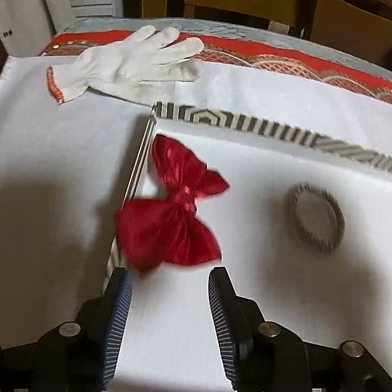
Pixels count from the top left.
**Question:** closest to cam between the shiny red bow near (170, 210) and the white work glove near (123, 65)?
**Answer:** The shiny red bow

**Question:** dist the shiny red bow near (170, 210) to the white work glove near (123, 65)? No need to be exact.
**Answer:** 20 centimeters

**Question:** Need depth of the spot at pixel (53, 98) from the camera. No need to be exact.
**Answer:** 27 centimeters

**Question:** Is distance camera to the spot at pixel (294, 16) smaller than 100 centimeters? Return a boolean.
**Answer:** True

